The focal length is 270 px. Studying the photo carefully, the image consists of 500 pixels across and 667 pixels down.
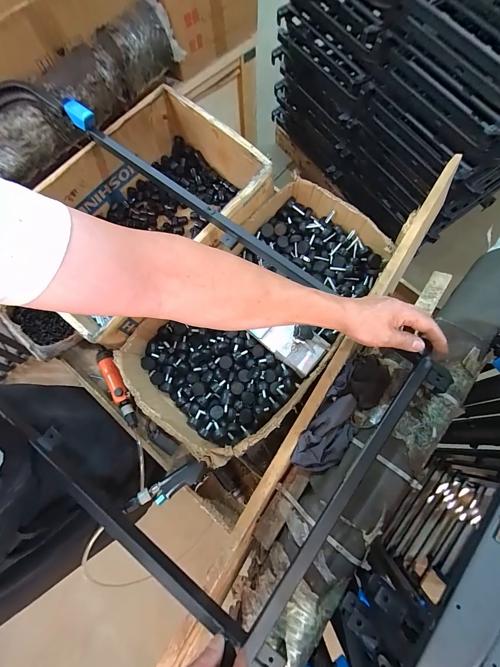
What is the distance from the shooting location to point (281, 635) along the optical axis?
1.261 feet

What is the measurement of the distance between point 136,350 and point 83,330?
11.0 centimetres

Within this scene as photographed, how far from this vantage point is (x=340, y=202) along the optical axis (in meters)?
0.594

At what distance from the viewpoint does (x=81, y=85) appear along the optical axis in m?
0.656

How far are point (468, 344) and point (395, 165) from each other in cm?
89.1

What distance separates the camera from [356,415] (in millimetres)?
484

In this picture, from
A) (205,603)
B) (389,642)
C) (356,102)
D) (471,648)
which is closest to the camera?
(471,648)

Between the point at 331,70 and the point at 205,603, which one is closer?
the point at 205,603

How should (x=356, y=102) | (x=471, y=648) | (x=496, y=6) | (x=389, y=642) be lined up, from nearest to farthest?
(x=471, y=648), (x=389, y=642), (x=496, y=6), (x=356, y=102)

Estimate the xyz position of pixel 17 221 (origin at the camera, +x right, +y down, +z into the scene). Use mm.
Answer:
(-170, -82, 208)

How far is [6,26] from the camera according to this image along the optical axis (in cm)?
62.3

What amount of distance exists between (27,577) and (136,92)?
1096mm

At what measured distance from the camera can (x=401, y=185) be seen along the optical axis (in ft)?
3.488

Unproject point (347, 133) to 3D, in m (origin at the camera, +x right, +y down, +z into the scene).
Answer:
(0.392, -0.798, 1.074)

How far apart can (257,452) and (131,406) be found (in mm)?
316

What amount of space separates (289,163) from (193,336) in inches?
54.37

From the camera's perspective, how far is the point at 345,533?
0.408 meters

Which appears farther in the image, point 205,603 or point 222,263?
point 205,603

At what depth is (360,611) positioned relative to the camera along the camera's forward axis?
327mm

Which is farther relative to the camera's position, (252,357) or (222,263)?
(252,357)

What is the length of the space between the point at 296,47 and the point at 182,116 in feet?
2.775

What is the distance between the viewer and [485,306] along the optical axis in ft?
1.590

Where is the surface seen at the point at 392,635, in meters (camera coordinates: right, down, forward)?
(0.164, 0.346, 0.310)
